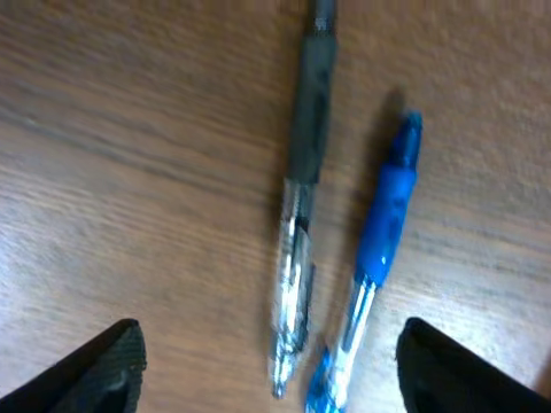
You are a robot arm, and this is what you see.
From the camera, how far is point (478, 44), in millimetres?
approx. 110 mm
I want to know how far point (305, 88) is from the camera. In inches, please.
approx. 4.2 in
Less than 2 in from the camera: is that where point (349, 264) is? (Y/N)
N
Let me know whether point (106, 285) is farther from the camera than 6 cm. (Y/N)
Y
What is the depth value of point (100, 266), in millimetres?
approx. 131 mm
